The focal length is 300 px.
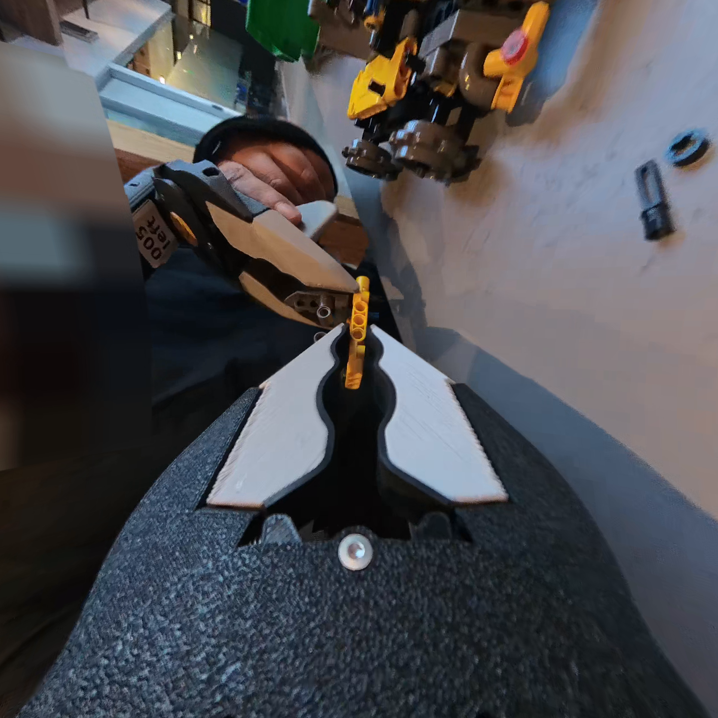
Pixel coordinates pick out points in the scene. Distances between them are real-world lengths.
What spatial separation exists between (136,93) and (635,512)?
5768 millimetres

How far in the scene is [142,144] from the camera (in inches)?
31.97

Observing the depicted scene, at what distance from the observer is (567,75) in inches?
4.35

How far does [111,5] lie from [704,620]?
772.1 centimetres

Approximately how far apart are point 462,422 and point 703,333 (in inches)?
2.44

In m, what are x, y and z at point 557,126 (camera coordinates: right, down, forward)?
(0.074, -0.087, 0.112)

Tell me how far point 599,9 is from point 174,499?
7.67 inches

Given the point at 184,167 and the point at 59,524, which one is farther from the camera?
the point at 59,524

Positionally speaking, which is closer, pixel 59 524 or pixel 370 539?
pixel 370 539

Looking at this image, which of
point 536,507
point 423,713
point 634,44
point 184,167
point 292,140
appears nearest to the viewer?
point 423,713

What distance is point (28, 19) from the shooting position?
129.68 inches

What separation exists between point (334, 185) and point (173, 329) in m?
0.20

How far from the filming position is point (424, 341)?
17.5 centimetres

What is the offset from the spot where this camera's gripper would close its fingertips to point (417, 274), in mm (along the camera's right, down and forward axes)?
(37, -38, 34)

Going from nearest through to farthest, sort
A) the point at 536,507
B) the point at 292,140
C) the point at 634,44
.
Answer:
the point at 536,507, the point at 634,44, the point at 292,140

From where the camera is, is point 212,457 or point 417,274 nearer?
point 212,457

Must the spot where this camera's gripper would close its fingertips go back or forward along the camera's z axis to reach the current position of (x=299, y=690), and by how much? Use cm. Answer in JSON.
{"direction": "back", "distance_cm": 11.5}

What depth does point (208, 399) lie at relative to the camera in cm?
26.9

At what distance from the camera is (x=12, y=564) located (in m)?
0.21

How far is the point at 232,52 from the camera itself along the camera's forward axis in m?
4.62

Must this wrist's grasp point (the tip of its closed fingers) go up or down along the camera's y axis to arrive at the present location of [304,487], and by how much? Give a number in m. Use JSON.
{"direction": "down", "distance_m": 0.042}

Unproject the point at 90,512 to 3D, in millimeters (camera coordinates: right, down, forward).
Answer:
(-203, 116, 228)

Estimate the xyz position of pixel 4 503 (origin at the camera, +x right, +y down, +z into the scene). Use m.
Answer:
(-0.246, 0.100, 0.209)

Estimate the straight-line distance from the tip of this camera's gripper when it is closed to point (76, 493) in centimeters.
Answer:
25.0

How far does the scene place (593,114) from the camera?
0.10 m

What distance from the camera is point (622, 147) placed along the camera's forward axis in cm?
9.3
